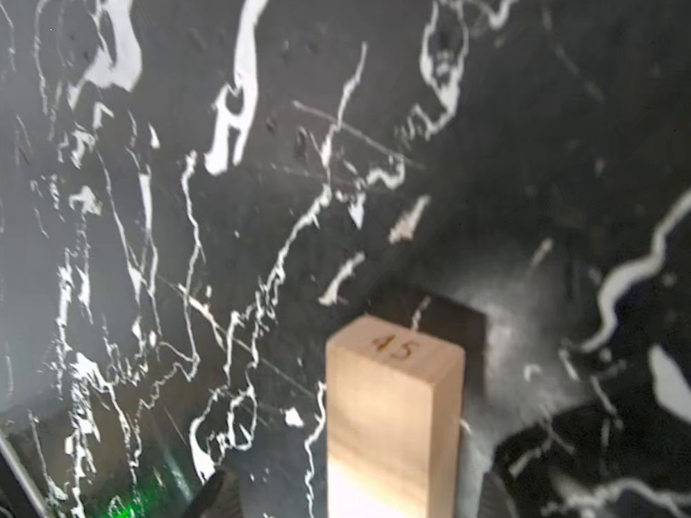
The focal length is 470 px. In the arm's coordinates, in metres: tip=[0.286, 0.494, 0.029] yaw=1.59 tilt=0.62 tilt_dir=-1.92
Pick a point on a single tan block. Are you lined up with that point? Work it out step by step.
Single tan block: at (393, 454)
Going straight down, the gripper lands at: (365, 492)
Gap right in the picture ≈ 0.008 m
Gap up in the picture ≈ 0.014 m
Picture right, in the arm's axes = (cos(yaw), sin(yaw)) = (cos(1.59), sin(1.59)) = (-0.019, 1.000)
Picture up, in the arm's axes = (-sin(yaw), cos(yaw)) = (-1.000, -0.019)
Move = gap right × picture right + gap up × picture up = 0.008 × (-0.019, 1.000) + 0.014 × (-1.000, -0.019) = (-0.014, 0.008) m
Goal = tip + move = (0.286, 0.494) + (-0.014, 0.008) = (0.272, 0.502) m
Distance to move = √((-0.014)² + 0.008²) = 0.016 m
Lined up (within 0.02 m)? 0.016 < 0.02, so yes
